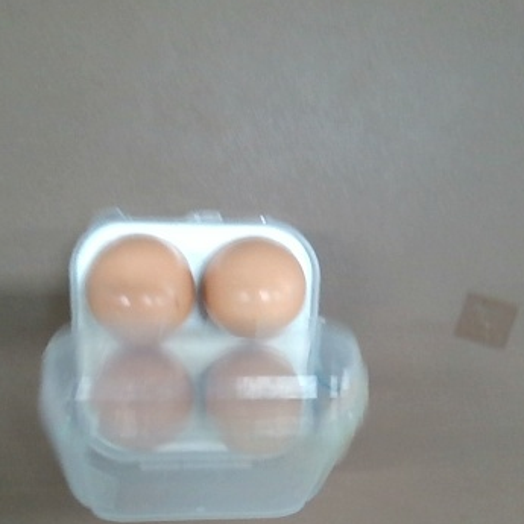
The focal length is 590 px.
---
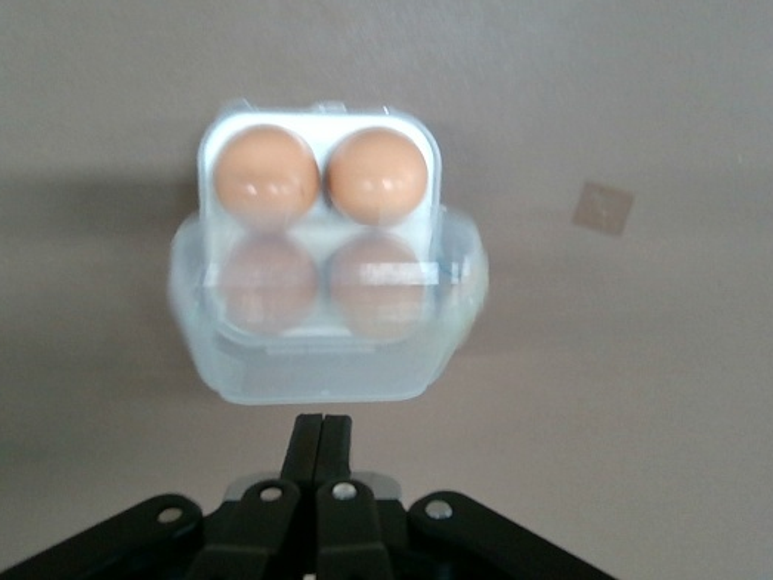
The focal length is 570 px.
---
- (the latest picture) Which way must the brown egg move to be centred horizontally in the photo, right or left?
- right
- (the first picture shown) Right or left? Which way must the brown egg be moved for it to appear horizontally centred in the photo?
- right
